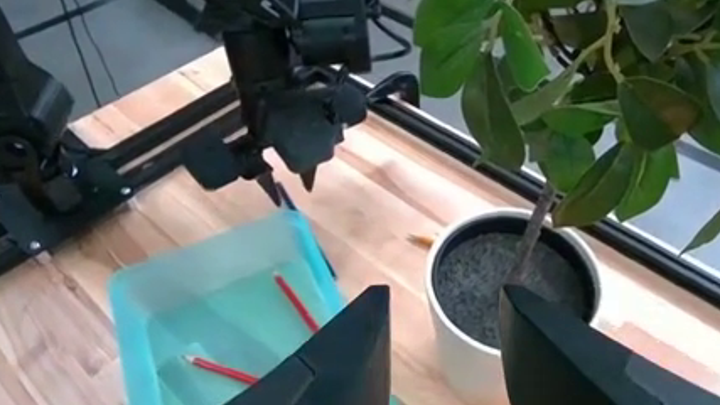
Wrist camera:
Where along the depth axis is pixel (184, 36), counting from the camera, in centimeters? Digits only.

257.1

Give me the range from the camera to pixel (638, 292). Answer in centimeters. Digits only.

53.3

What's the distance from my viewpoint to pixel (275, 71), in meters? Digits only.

0.505

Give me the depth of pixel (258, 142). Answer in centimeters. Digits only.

53.6

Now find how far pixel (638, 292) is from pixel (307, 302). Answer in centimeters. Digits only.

33.6

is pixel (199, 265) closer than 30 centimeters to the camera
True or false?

False.

